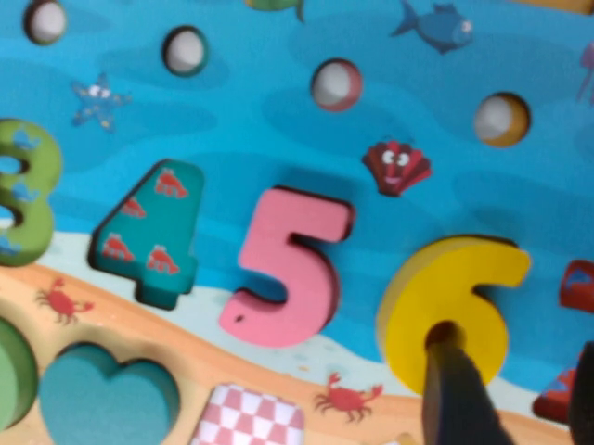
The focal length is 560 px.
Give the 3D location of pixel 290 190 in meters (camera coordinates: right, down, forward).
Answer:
(0.000, -0.010, 0.137)

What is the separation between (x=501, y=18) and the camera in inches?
5.08

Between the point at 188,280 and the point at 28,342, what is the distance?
0.163ft

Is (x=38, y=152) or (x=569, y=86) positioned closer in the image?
(x=569, y=86)

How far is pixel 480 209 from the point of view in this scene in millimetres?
135

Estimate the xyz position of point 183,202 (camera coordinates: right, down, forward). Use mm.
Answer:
(-28, -7, 148)

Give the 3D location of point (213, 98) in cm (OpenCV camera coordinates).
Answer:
(-1.9, -3.3, 14.3)

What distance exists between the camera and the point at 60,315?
0.155 meters

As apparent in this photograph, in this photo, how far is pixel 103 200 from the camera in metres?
0.152

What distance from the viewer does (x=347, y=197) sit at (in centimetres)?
13.9

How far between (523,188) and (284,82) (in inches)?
2.47

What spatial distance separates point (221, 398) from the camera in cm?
15.0

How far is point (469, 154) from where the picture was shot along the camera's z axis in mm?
134

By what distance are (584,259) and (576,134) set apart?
2.9 centimetres

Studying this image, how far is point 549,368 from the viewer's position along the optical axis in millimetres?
138

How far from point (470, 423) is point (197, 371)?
86 millimetres

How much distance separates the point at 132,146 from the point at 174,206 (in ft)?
0.063

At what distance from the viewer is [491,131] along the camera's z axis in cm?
13.3
